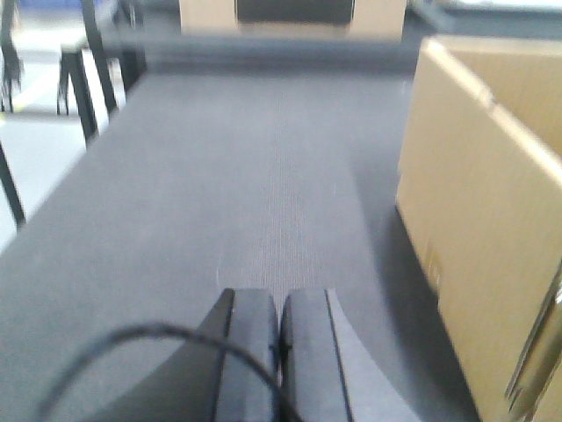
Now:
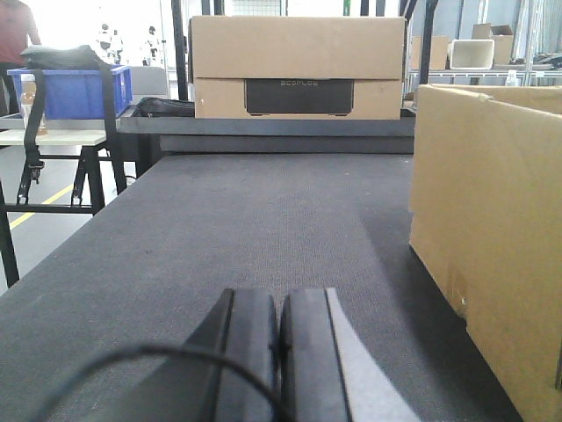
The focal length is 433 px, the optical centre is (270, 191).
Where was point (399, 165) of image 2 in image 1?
[396, 96]
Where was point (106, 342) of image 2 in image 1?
[107, 314]
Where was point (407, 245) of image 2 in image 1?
[392, 204]
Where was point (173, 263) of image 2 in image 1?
[166, 219]
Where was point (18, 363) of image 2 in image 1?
[27, 336]
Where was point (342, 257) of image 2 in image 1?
[330, 215]
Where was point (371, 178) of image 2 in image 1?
[366, 109]
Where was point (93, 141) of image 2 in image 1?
[74, 46]
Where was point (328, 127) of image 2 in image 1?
[325, 44]
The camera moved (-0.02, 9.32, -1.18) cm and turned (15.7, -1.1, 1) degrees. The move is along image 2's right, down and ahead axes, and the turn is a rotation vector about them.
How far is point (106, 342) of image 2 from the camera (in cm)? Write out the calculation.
In image 1: (107, 314)
Lens distortion: small
With the camera's turn undone = (107, 314) rotated by (-15.7, 1.1, -1) degrees = (100, 459)
Shift in y = 459 - 342 = 117 px
Pixels from centre = 459 - 191 = 268 px
Depth = (focal length * move down - pixels from centre * move ahead) / shift = (433 * 9.32 - 268 * (-1.18)) / 117 = (4035.56 - (-316.24)) / 117 = 4351.8 / 117 = 37.2 cm
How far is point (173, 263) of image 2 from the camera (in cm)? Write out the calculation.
In image 1: (166, 219)
Lens distortion: small
With the camera's turn undone = (166, 219) rotated by (-15.7, 1.1, -1) degrees = (171, 345)
Shift in y = 345 - 263 = 82 px
Pixels from centre = 345 - 191 = 154 px
Depth = (focal length * move down - pixels from centre * move ahead) / shift = (433 * 9.32 - 154 * (-1.18)) / 82 = (4035.56 - (-181.72)) / 82 = 4217.28 / 82 = 51.4 cm
